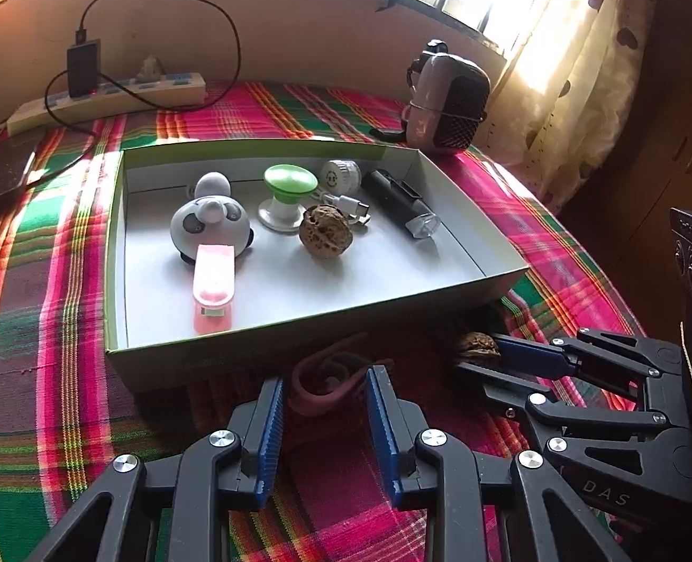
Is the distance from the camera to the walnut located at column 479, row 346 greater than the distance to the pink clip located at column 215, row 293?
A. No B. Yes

B

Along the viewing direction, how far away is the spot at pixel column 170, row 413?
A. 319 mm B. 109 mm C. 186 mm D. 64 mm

B

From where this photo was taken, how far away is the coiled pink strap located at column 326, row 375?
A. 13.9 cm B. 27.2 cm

A

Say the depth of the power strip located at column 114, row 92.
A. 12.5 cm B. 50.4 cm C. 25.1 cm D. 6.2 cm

C

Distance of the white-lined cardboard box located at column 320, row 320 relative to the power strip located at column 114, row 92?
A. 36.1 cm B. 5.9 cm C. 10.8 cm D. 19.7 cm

A

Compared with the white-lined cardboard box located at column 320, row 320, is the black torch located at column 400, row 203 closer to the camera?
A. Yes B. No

B

